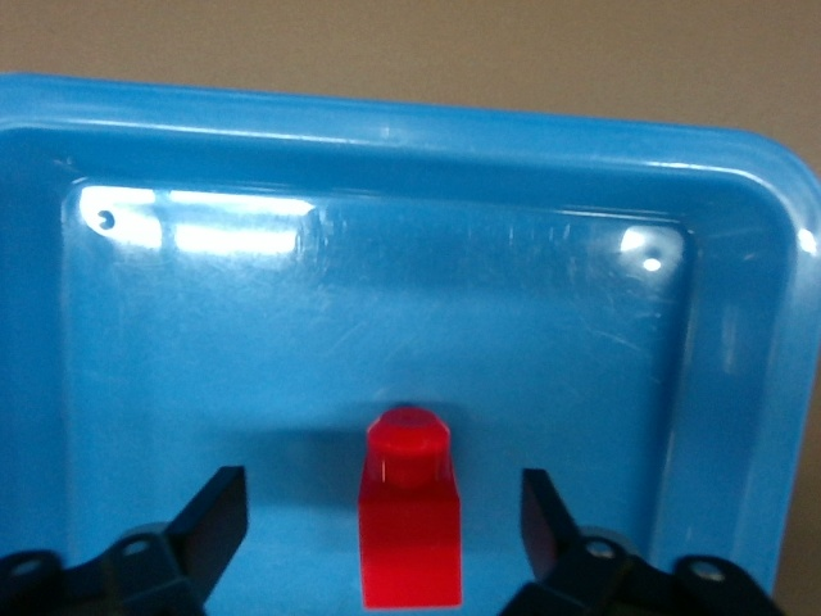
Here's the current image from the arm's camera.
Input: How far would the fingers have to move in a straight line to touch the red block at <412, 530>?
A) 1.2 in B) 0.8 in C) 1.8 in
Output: B
